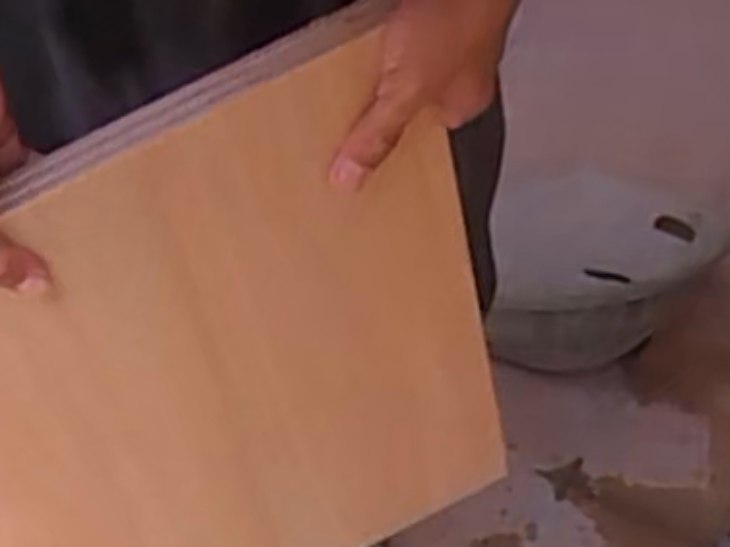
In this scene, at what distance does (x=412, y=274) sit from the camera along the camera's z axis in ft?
2.280

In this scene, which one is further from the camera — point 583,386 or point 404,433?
point 583,386

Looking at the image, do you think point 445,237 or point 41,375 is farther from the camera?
point 445,237

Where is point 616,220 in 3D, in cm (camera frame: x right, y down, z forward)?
(36.1, -7.7, 182.6)

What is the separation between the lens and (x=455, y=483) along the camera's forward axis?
830 mm

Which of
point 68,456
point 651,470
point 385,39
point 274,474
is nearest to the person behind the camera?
point 385,39

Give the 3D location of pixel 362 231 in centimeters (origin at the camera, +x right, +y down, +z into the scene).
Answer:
(-0.3, -2.3, 66.1)

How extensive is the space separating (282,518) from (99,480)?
145mm

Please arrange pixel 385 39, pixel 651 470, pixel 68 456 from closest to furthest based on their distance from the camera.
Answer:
pixel 385 39, pixel 68 456, pixel 651 470

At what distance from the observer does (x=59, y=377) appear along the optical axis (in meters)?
0.616

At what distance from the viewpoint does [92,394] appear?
63.0 centimetres

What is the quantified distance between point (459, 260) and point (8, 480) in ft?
0.967

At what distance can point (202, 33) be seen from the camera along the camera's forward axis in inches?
25.88

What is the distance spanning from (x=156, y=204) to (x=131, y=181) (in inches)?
0.82

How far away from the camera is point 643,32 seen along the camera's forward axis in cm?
204.6

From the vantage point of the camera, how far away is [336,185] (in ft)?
2.069

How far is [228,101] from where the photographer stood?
1.892 feet

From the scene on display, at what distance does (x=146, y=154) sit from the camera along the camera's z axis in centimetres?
57.2

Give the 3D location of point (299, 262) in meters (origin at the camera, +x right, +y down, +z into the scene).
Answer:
(-0.037, -0.006, 0.653)

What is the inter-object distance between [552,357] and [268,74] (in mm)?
964

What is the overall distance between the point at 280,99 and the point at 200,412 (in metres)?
0.195

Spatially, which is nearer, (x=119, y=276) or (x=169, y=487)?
(x=119, y=276)
